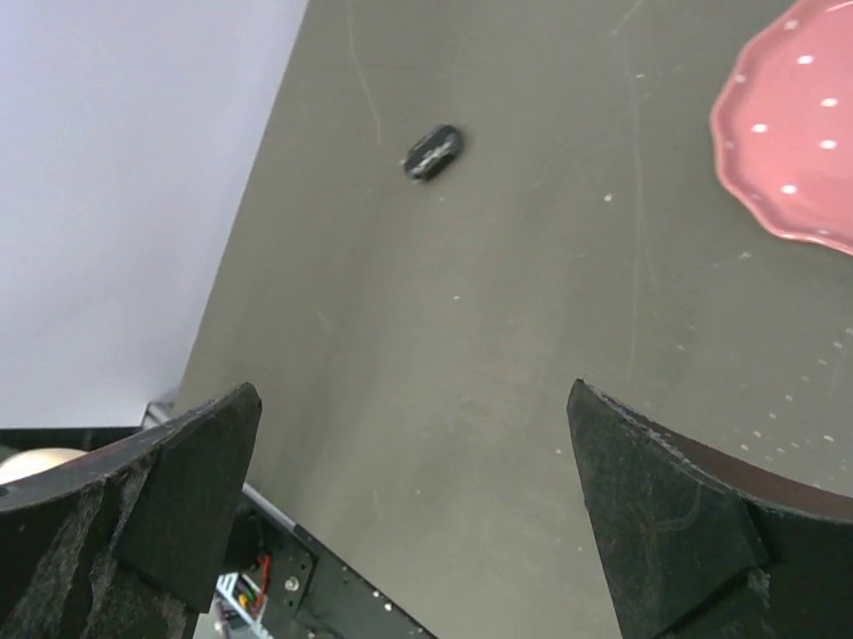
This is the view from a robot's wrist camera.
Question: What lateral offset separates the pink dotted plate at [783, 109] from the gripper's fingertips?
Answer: I'd say 25.2 cm right.

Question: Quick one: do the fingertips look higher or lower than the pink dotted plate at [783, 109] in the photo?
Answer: In the photo, the fingertips appear lower than the pink dotted plate at [783, 109].

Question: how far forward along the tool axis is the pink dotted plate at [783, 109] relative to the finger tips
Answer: That'd be 26.3 cm.

